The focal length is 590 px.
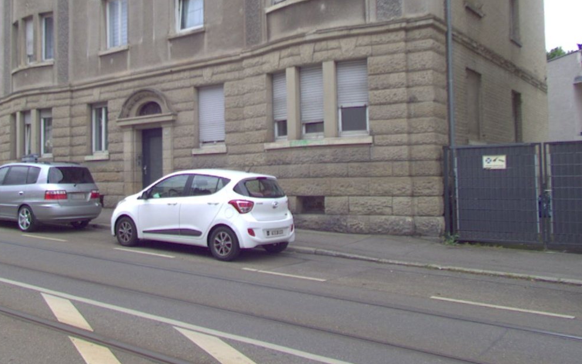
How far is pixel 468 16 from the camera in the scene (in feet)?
46.9

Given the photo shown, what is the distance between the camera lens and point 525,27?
19.6 m

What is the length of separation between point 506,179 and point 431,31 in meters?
3.11

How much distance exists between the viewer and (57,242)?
11.3 metres

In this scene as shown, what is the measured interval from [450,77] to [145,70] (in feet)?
27.4

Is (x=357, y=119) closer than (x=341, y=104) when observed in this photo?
No

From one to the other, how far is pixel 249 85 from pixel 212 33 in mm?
1996

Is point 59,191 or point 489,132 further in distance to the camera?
point 489,132

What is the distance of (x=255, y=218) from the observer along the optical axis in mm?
9587

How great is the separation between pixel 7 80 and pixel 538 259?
17.8 m

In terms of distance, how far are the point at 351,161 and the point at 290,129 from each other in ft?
5.33

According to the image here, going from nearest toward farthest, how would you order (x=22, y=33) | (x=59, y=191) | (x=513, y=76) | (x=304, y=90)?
(x=59, y=191), (x=304, y=90), (x=513, y=76), (x=22, y=33)

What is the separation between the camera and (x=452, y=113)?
13023 millimetres

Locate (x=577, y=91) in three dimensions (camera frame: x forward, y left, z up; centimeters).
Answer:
(2962, -1304, 412)

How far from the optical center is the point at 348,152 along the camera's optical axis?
41.7 feet

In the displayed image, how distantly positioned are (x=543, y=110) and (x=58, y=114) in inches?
643

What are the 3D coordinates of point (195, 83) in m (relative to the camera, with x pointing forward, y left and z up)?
(15.40, 2.54, 2.56)

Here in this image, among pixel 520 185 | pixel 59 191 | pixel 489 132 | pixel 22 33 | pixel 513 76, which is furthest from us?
pixel 22 33

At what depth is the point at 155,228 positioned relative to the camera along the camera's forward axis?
10.4 metres

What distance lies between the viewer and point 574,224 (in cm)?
1128

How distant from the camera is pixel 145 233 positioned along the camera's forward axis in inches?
418

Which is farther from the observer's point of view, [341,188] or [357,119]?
[357,119]

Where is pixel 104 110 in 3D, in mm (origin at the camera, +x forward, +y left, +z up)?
(17771, 5874, 2184)
